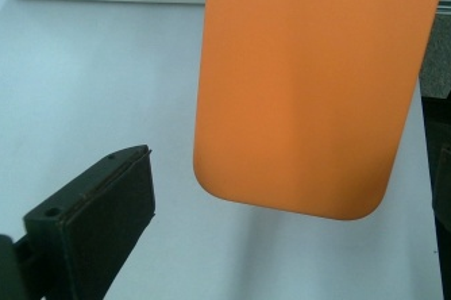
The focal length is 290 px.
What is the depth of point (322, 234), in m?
0.17
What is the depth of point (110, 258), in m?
0.07
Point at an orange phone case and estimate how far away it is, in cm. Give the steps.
Location: (315, 43)
Edge pixels: (200, 81), (409, 99)
Size in the image = √((409 - 200)² + (99 - 81)²) = 210 px
Physical size ≈ 6.7 cm
Distance from the camera = focal length · physical size / size in the image = 290 · 6.7 / 210 = 9.3 cm
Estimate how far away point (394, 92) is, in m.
0.09
